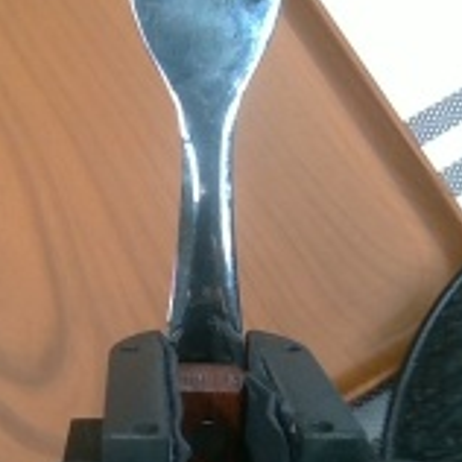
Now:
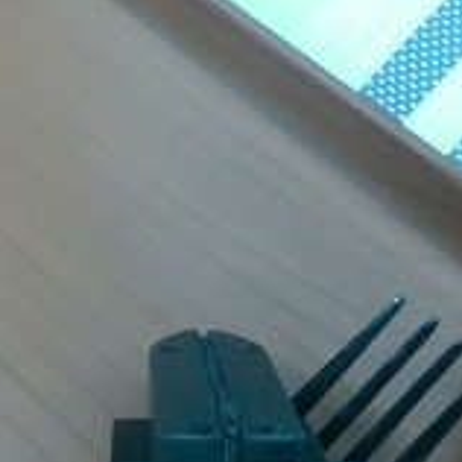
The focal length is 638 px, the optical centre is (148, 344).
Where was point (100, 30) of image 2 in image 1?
[279, 41]
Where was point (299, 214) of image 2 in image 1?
[353, 177]
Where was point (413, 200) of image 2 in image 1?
[413, 187]
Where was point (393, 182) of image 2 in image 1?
[406, 175]
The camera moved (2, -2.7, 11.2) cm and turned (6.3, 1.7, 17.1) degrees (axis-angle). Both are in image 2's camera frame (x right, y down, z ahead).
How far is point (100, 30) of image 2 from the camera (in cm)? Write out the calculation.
Same point in image 1: (279, 41)
Lens distortion: small
Corrected for the turn = (279, 41) rotated by (-6.3, -1.7, -17.1) degrees = (174, 102)
Parallax in x = 174 - 100 = 74 px
Pixels from centre = 174 - 148 = 26 px
Depth = (focal length * move right - pixels from centre * move ahead) / parallax = (638 * 2 - 26 * 11.2) / 74 = (1276 - 291.2) / 74 = 984.8 / 74 = 13.3 cm
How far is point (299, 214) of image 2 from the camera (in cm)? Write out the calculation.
Same point in image 1: (353, 177)
Lens distortion: small
Corrected for the turn = (353, 177) rotated by (-6.3, -1.7, -17.1) degrees = (282, 202)
Parallax in x = 282 - 299 = -17 px
Pixels from centre = 282 - 148 = 134 px
Depth = (focal length * move right - pixels from centre * move ahead) / parallax = (638 * 2 - 134 * 11.2) / (-17) = (1276 - 1500.8) / (-17) = -224.8 / (-17) = 13.2 cm
